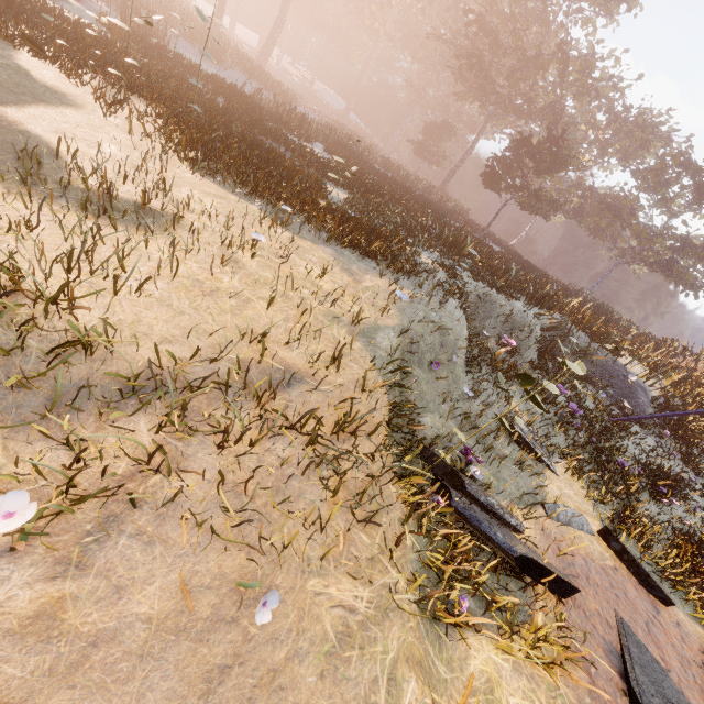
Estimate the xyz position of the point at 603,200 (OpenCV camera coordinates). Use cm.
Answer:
(2691, -1619, 3769)

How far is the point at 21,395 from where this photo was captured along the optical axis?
2.43 metres

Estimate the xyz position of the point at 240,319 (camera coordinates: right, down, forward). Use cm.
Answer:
(-124, -36, 390)

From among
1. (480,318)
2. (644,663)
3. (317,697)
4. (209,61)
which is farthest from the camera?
(209,61)

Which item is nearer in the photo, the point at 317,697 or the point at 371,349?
the point at 317,697

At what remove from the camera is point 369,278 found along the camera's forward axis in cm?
653

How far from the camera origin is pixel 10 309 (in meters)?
2.53

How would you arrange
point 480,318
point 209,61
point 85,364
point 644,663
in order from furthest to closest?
point 209,61
point 480,318
point 644,663
point 85,364

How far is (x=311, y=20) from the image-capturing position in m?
58.4

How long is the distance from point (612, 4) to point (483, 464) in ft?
158

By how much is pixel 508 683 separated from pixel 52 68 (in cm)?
1144

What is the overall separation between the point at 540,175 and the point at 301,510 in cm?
3197

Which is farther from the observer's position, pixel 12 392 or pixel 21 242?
pixel 21 242

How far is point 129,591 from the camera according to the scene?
2152mm

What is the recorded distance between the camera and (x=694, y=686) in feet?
14.1

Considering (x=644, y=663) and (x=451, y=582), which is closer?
(x=451, y=582)

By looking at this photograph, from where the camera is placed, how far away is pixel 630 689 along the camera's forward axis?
12.2 ft

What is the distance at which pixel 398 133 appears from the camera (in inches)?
2381

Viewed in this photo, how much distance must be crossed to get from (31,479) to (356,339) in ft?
11.0

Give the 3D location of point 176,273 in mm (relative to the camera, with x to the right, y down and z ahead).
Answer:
(-1929, -865, 3871)

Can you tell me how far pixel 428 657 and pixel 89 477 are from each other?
2932mm

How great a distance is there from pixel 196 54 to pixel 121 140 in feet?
89.7

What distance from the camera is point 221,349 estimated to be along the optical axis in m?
3.47
